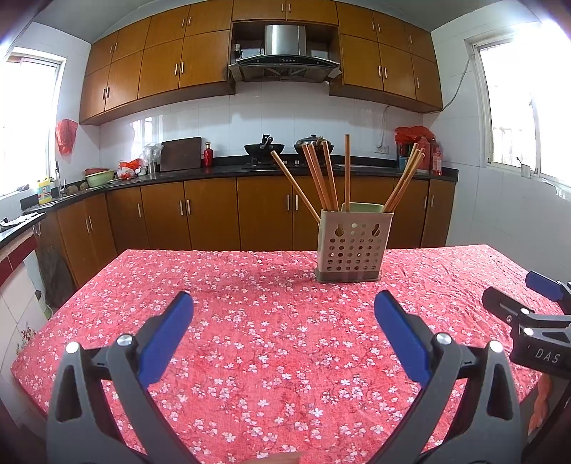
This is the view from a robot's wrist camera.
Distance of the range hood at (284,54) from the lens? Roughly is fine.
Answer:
Maybe 1.18 meters.
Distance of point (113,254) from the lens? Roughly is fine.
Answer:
Maybe 1.40 meters.
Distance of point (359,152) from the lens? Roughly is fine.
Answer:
Maybe 1.90 meters.
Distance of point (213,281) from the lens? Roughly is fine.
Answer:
Maybe 0.39 meters.
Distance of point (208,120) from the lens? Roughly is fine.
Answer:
Maybe 1.70 meters.
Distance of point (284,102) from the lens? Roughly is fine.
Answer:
Maybe 1.71 meters.
